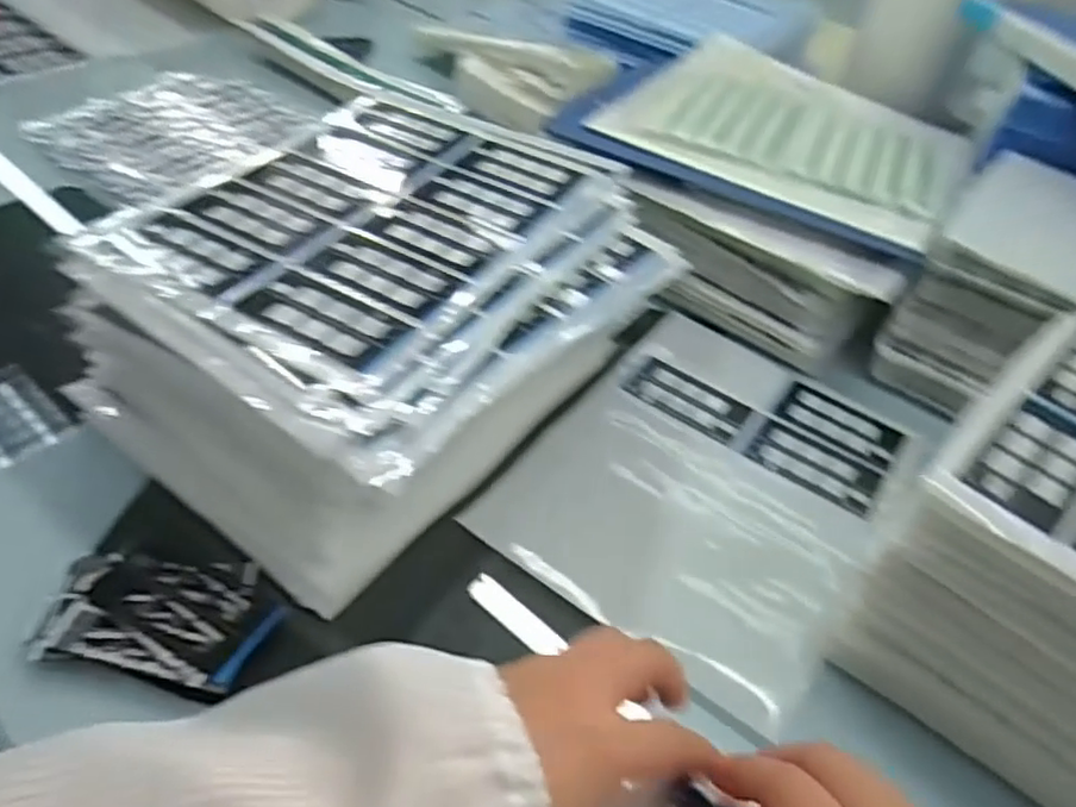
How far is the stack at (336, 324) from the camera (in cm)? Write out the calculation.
Endpoints: (216, 530), (605, 158)
Real size ≈ 34.7 cm
Size in pixels = √((605 − 216)² + (530 − 158)²) = 538 px
Focal length ≈ 750 px
Distance = focal length × real size / size in pixels = 750 × 34.7 / 538 = 48.4 cm
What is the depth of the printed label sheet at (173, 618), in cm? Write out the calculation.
Endpoints: (64, 580), (276, 628)
Real size ≈ 10.9 cm
Size in pixels = √((276 − 64)² + (628 − 580)²) = 217 px
Distance = focal length × real size / size in pixels = 750 × 10.9 / 217 = 37.7 cm
